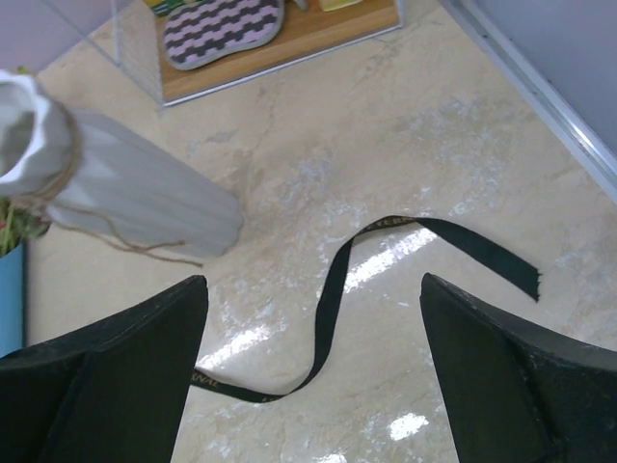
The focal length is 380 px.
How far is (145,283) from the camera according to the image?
1.424 ft

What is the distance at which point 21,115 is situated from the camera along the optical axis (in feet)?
0.716

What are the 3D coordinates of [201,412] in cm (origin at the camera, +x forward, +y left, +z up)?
(39.2, 12.0, -18.2)

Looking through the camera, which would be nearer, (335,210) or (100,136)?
(100,136)

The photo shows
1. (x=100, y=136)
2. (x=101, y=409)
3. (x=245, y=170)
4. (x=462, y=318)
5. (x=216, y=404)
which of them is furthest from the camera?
(x=245, y=170)

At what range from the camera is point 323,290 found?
1.269 feet

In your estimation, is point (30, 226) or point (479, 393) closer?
point (479, 393)

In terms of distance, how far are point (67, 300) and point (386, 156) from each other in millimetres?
409

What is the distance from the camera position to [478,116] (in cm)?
38.4

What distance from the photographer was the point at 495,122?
1.243 feet

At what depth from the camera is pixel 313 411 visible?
0.368 m

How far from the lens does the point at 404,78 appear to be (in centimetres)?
41.0

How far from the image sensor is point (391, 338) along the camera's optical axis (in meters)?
0.364

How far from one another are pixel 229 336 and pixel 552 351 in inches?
14.33

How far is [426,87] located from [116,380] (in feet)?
1.335

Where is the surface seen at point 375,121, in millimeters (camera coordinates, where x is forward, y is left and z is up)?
(408, -64, 125)

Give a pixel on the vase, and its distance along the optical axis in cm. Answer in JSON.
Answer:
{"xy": [135, 193], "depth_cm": 25.6}

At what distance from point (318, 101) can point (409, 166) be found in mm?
128
